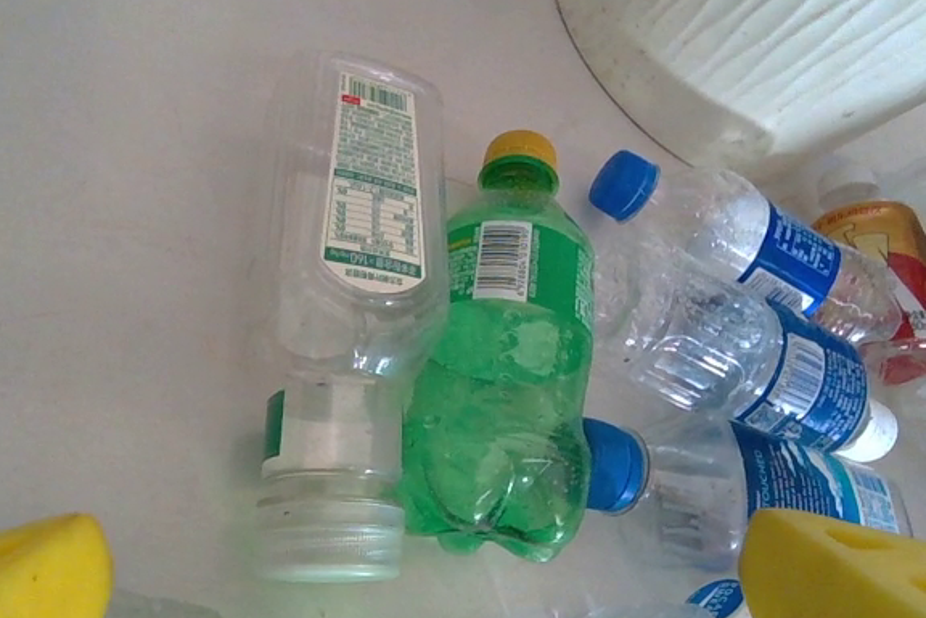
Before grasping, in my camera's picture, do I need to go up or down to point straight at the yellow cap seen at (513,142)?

up

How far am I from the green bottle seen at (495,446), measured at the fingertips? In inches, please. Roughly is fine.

4

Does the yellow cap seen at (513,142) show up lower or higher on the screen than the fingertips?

higher

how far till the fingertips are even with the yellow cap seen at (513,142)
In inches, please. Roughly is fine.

7

